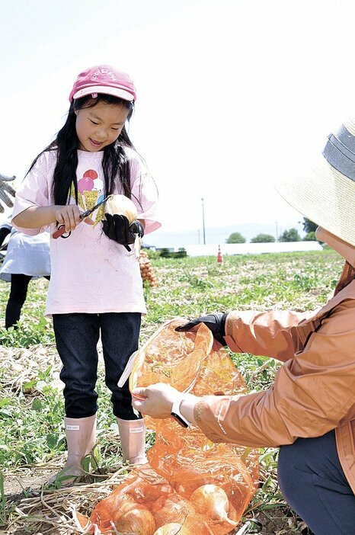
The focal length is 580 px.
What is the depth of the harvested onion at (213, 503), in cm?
184.1
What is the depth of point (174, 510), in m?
1.825
